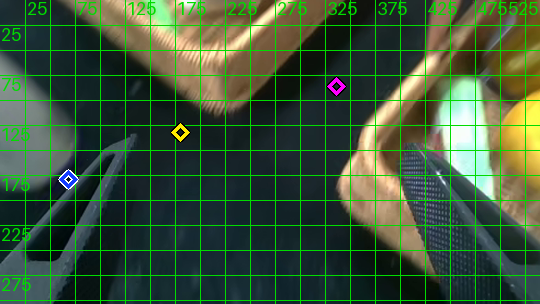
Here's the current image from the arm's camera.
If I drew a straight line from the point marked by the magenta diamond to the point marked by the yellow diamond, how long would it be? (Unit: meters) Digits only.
0.127
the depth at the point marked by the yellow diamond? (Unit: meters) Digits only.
0.273
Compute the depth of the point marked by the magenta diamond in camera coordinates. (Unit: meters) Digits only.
0.289
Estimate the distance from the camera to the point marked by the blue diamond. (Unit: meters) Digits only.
0.258
